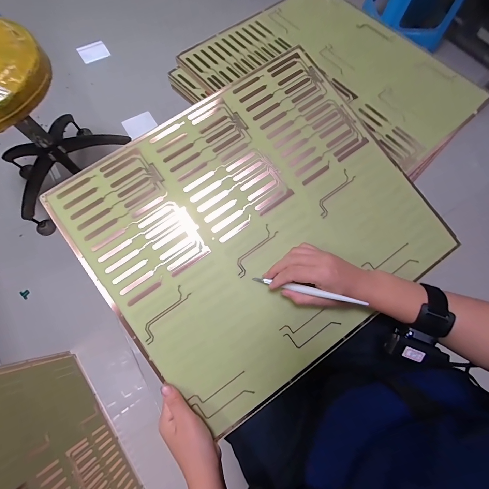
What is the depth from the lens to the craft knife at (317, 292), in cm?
32.1
